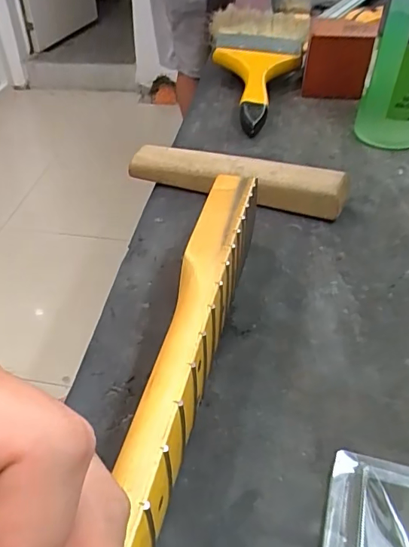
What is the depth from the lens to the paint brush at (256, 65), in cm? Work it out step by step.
Edge pixels: (254, 8), (254, 137)
Real size across the view ~ 13.8 cm
Size in the image = 137 - 8 = 129 px
Focal length ~ 480 px
Depth = focal length * real size / size in the image = 480 * 13.8 / 129 = 51.3 cm
